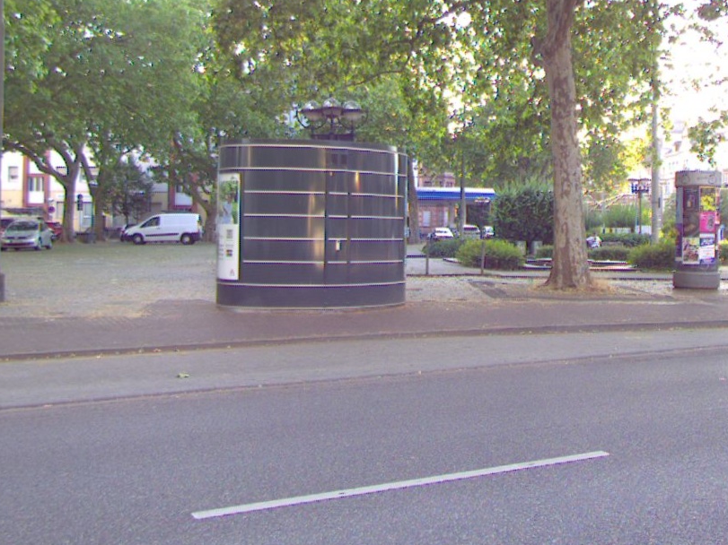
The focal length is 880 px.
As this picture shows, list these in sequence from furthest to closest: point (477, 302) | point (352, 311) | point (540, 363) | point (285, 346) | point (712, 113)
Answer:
point (712, 113) > point (477, 302) > point (352, 311) > point (285, 346) > point (540, 363)

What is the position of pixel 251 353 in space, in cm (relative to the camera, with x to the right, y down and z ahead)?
(-135, 95, 1113)

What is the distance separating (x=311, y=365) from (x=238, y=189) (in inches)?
207

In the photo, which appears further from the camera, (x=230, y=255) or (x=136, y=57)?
(x=136, y=57)

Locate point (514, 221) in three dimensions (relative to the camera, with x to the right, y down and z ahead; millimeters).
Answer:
(6737, -2177, 38728)

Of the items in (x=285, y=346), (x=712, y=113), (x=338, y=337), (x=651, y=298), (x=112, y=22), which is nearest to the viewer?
(x=285, y=346)

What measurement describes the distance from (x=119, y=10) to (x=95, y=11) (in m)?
1.76

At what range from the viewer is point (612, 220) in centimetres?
4522

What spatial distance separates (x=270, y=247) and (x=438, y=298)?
3.24m

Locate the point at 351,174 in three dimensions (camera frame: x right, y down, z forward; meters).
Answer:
(-0.19, -1.60, 14.89)

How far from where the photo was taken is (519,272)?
2291 cm

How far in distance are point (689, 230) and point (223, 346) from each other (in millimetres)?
13283

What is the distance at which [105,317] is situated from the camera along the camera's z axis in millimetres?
13239

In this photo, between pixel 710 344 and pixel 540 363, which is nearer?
pixel 540 363

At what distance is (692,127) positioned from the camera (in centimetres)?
3052

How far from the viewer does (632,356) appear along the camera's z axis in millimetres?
10648

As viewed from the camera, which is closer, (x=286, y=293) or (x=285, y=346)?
(x=285, y=346)

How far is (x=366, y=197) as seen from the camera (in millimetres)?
15081

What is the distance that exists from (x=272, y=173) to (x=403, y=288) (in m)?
4.61

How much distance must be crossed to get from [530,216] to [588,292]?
70.2 feet

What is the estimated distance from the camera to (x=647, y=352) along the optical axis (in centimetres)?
1103

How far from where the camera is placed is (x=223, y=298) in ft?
48.9

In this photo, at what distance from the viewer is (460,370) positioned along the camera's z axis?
32.4 feet
